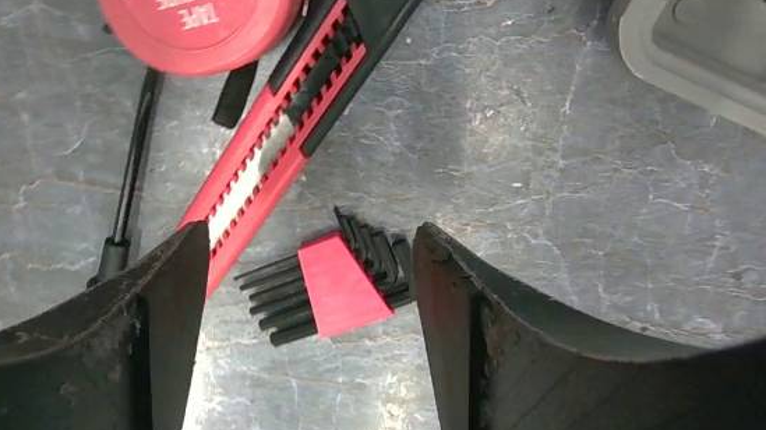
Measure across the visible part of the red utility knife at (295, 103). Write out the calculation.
Real size ≈ 2.3 cm
Opposite edges: (266, 83), (331, 129)
Size in the image = sqrt((331 - 266)^2 + (129 - 83)^2) = 80 px
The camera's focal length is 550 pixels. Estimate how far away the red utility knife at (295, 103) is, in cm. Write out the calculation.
Depth = focal length * real size / size in the image = 550 * 2.3 / 80 = 15.8 cm
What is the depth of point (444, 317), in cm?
11.3
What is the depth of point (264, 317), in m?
0.20
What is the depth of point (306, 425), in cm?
22.0
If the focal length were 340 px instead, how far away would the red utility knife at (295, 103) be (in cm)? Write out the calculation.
Depth = focal length * real size / size in the image = 340 * 2.3 / 80 = 9.8 cm
